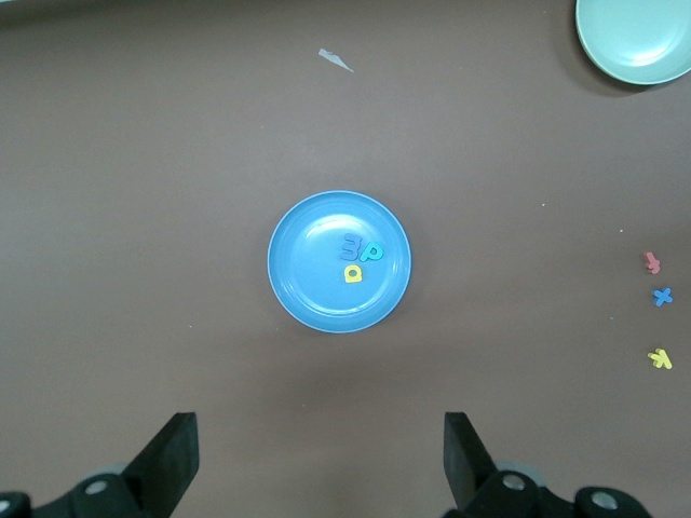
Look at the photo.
How far away from the viewer does the spot at pixel [625, 142] sit (inches)?

23.2

Range to the spot at pixel [113, 44] (inches)?

22.4

How far apart, point to point, are the spot at pixel [66, 372] and the spot at pixel [179, 318] (inches)?

7.4

From where this photo was taken, how far away is the spot at pixel [179, 318] (inches)?

23.9

distance from camera to the spot at pixel [66, 372] (inches)?

24.1

How far would I have to move to get from the spot at pixel [625, 142] to the spot at pixel [572, 141] in a straight line (inches)?

3.0

From where this photo was taken, how far away is the spot at pixel [541, 114] (inches)?

23.0

